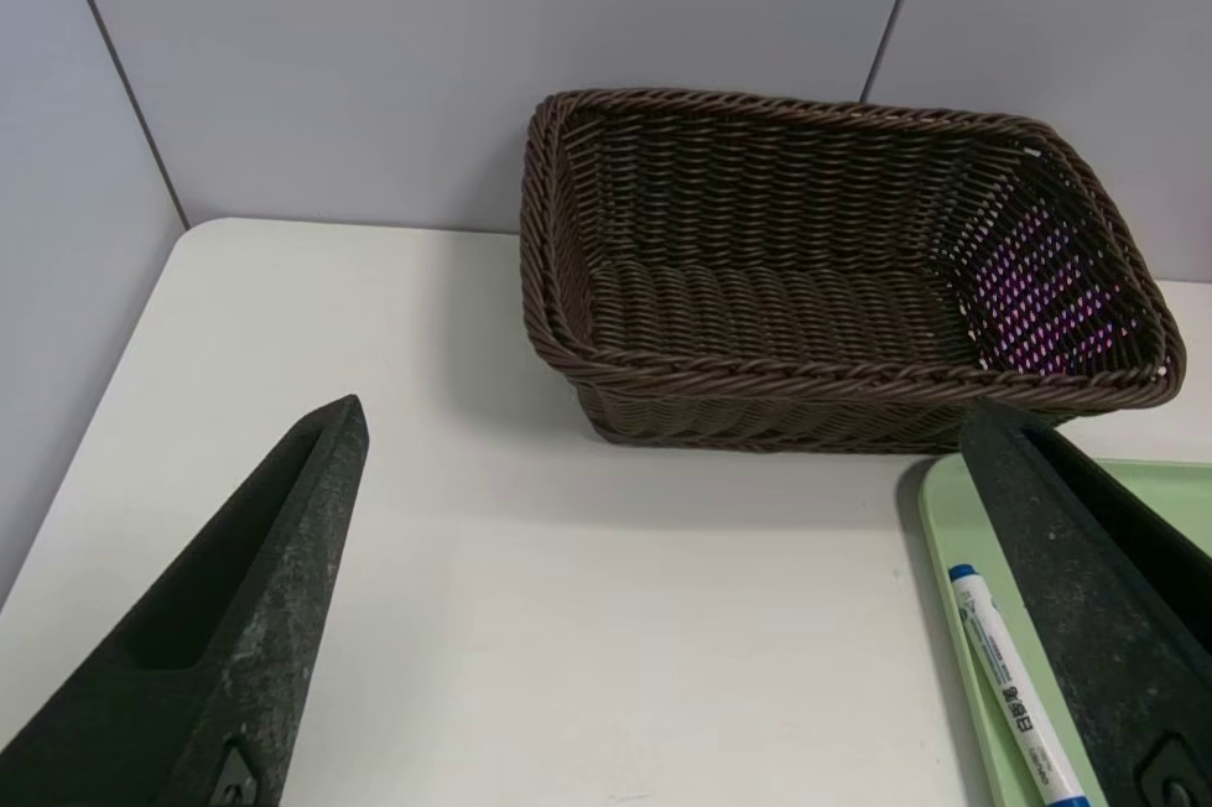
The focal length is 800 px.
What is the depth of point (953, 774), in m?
0.334
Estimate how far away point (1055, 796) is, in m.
0.320
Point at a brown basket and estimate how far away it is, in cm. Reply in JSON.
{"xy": [816, 267], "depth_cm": 50.0}
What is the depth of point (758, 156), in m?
0.446
